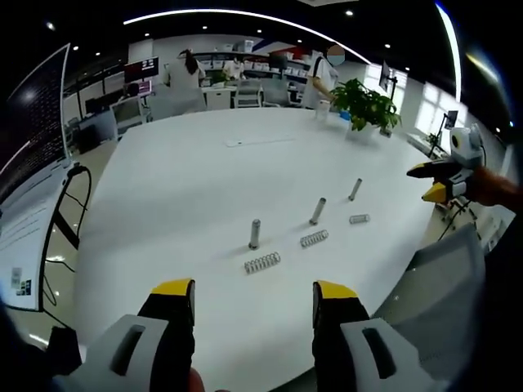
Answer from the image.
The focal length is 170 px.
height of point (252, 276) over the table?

Roughly 0.0 cm

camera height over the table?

Roughly 23.4 cm

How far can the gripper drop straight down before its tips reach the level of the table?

Roughly 11.3 cm

